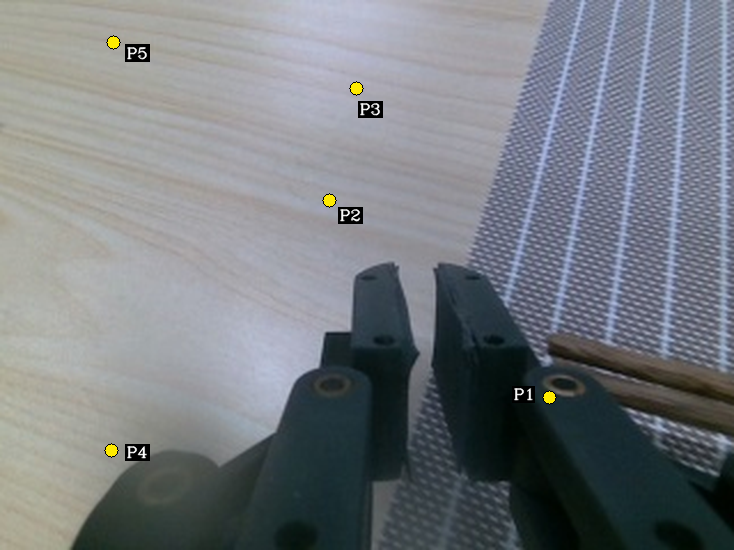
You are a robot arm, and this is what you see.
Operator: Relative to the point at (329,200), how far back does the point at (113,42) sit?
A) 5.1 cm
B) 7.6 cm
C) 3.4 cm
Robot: A)
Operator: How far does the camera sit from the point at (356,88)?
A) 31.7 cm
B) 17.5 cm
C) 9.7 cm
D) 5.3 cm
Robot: B)
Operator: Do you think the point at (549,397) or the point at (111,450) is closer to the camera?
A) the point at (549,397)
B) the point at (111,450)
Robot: A)
